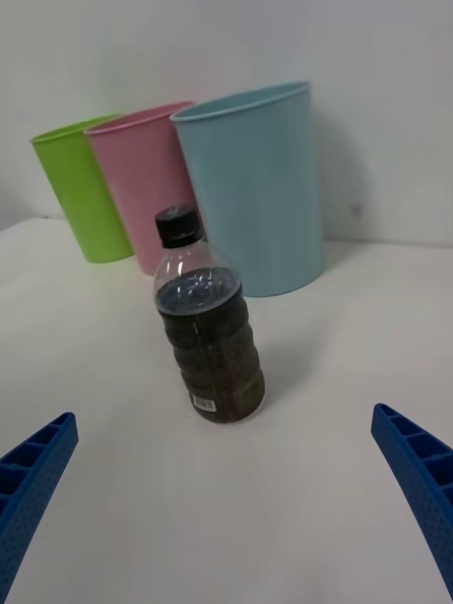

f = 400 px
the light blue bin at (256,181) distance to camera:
43.5cm
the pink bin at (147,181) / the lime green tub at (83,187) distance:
16.6cm
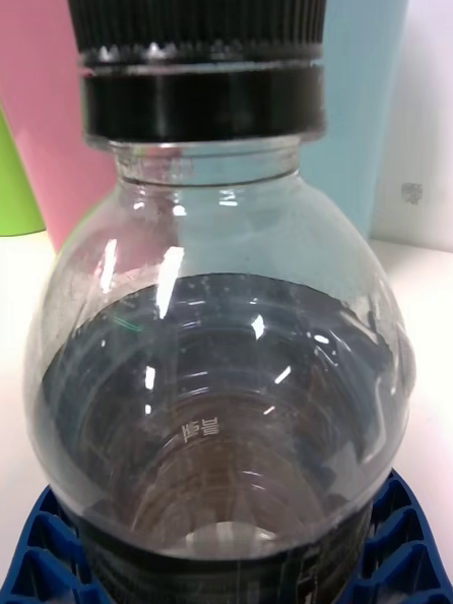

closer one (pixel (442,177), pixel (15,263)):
pixel (442,177)
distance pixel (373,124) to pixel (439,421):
17.2cm
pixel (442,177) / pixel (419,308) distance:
12.3cm
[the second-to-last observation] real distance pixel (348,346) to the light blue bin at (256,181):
20.0cm
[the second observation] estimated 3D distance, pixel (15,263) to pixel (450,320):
40.3cm
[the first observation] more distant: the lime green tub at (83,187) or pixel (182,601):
the lime green tub at (83,187)
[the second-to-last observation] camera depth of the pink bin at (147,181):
55.1cm
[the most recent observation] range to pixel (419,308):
29.9cm
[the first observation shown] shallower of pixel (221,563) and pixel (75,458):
pixel (221,563)
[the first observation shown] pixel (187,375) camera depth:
32.8cm
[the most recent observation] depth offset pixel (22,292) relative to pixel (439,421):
14.7cm
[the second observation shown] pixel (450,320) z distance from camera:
28.5cm
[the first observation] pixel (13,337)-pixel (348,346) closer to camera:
pixel (348,346)
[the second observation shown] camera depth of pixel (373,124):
23.4cm
